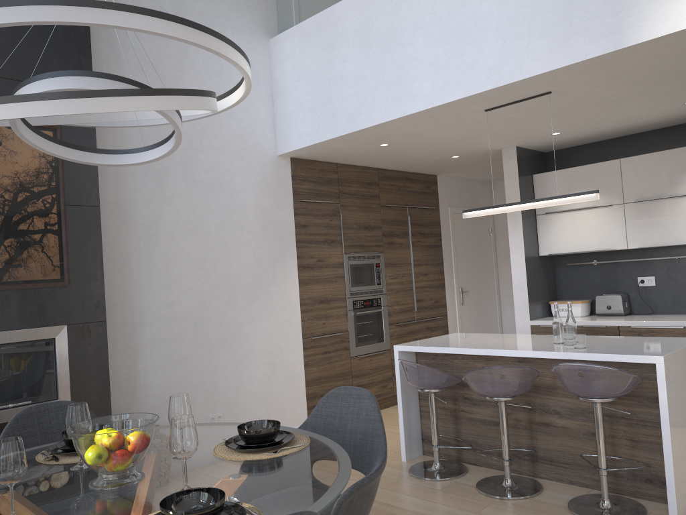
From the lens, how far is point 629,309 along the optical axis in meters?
5.47

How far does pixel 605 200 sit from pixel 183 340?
3828 millimetres

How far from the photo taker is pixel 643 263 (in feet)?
17.7

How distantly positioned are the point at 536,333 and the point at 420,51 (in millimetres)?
2834

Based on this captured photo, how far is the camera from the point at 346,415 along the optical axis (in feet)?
8.41

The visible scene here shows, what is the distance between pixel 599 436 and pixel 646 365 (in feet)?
1.60

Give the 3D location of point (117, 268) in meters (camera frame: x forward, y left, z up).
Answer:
(4.19, 1.59, -0.08)

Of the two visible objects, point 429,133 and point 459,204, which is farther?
point 459,204

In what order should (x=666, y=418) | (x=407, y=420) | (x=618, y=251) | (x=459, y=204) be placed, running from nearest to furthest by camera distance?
(x=666, y=418), (x=407, y=420), (x=618, y=251), (x=459, y=204)

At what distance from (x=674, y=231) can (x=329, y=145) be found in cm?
297

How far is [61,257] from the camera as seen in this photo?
142 inches

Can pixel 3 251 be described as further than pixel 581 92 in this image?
No

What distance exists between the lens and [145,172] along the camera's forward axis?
4397 mm

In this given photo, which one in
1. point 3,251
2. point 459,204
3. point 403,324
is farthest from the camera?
point 459,204

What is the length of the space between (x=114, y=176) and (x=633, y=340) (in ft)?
12.0

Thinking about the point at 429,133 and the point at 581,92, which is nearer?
the point at 581,92

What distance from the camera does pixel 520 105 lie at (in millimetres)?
4206

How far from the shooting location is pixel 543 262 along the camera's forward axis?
19.1 feet

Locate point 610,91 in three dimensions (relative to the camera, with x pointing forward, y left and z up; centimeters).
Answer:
(401, -181, 112)

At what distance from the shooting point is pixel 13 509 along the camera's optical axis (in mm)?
1621

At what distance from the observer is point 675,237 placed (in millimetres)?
4926

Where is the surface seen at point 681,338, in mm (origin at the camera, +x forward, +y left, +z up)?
(3684, -2100, -505)

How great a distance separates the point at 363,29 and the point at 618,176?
102 inches
